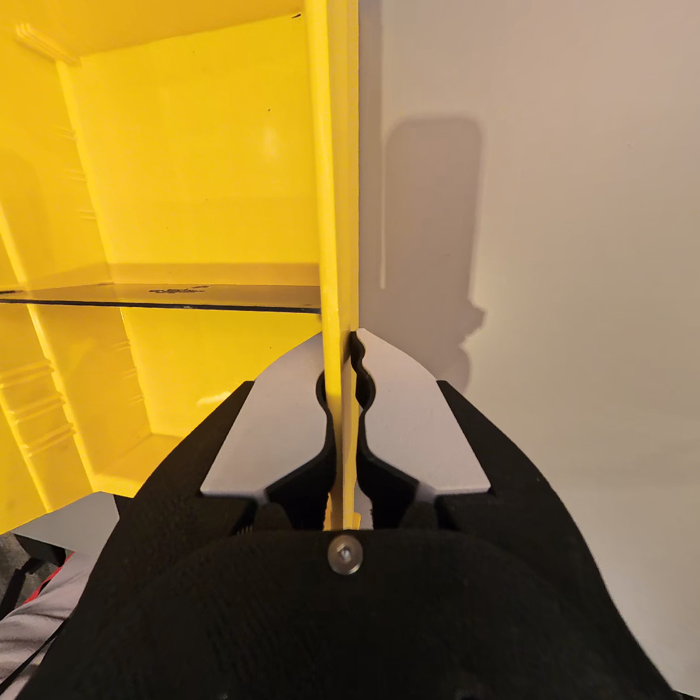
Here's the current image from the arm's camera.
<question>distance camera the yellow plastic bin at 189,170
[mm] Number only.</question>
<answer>173</answer>
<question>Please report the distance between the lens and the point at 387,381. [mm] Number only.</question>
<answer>95</answer>
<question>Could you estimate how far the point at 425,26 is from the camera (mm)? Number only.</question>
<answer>135</answer>
